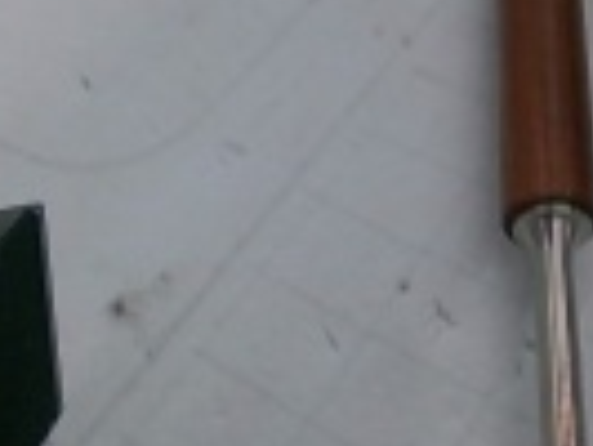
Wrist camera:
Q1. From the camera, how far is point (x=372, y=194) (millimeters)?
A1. 192 millimeters

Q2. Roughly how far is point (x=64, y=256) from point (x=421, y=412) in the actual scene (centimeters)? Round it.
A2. 7 centimeters

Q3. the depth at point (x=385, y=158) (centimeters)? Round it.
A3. 20 centimeters

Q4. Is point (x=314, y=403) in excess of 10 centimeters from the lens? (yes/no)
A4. yes

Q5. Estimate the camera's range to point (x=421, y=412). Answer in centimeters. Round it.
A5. 17 centimeters

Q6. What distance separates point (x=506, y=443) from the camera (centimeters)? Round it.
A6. 16 centimeters

